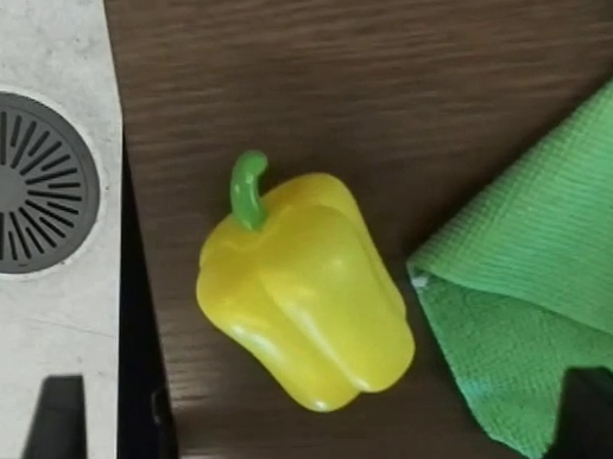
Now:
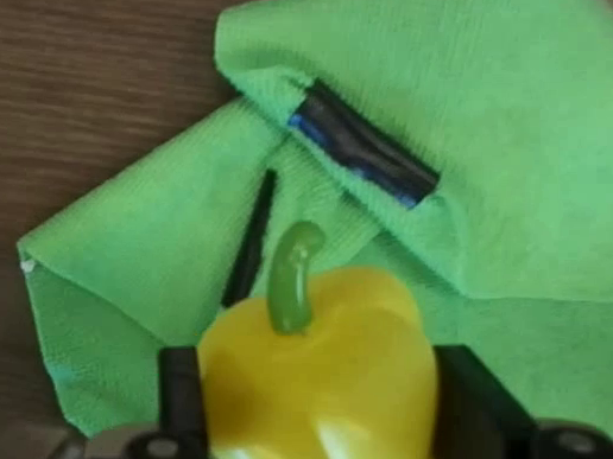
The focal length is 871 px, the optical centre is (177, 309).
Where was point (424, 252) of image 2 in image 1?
out of view
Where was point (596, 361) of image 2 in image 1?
out of view
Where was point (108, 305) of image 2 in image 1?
[522, 306]
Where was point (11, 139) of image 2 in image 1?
[378, 144]
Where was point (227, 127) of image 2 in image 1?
out of view
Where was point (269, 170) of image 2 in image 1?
out of view
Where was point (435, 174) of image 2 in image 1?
out of view
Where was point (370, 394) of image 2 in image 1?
out of view
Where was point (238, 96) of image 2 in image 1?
out of view
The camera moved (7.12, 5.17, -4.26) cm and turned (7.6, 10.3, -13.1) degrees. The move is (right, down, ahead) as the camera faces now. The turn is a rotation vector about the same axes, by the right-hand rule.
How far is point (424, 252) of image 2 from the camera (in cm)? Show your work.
In image 1: out of view, so can't triangulate
Depth: about 28.2 cm
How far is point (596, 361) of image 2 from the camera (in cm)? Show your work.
In image 1: out of view, so can't triangulate
Depth: about 31.1 cm
